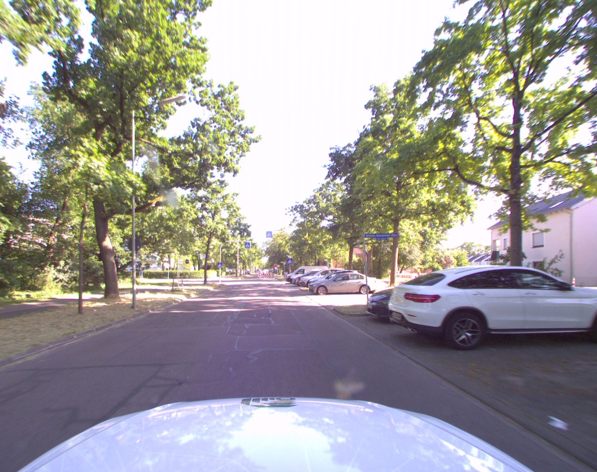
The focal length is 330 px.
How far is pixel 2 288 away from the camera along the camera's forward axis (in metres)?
16.5

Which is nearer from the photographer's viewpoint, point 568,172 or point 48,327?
point 48,327

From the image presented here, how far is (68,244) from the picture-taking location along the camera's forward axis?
861 inches

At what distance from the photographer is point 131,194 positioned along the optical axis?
11.9 m

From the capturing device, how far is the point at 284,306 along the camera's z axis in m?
14.3

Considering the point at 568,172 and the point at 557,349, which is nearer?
the point at 557,349

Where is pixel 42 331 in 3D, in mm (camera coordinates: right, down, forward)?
(-6458, 2349, 7573)

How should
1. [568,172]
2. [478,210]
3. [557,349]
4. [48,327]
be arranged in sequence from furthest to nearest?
1. [478,210]
2. [568,172]
3. [48,327]
4. [557,349]

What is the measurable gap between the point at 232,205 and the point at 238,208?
1.06 m

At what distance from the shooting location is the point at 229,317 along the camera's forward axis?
11.0m

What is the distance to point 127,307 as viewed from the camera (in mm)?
12652

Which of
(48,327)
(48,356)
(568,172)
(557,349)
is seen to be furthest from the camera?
(568,172)

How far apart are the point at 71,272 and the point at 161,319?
1607cm

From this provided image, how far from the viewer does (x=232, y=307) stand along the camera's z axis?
46.1 ft

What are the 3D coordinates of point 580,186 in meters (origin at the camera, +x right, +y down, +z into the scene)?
(11.84, -1.95, 15.86)

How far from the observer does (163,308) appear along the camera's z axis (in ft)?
46.4

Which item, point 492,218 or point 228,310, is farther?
point 492,218

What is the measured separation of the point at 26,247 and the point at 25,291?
8.16m

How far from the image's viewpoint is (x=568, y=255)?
32295 mm

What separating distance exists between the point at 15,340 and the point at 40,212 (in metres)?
21.4

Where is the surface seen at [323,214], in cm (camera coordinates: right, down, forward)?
(229, -203, 3418)

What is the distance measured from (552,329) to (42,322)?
12.6 metres

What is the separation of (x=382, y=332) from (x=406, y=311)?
170cm
